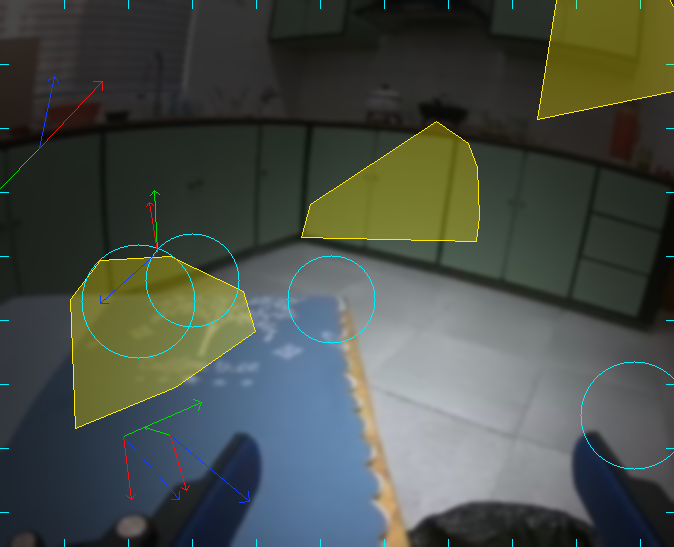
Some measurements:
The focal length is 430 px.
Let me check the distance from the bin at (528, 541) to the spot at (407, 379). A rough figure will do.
~0.9 meters
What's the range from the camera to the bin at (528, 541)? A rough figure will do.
Around 0.4 meters.
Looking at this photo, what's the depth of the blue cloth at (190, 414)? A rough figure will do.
I'd say 0.4 meters.
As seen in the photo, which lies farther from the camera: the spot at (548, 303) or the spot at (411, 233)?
I'd go with the spot at (411, 233).
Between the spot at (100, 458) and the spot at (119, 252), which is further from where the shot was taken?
The spot at (119, 252), by depth.
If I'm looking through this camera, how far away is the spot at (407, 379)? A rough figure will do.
The spot at (407, 379) sits about 1.3 meters away.
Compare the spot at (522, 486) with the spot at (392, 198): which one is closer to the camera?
The spot at (522, 486), it seems.
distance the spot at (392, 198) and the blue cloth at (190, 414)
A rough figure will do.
It comes to 2.2 meters.
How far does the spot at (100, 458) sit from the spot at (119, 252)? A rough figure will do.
Close to 1.6 meters.
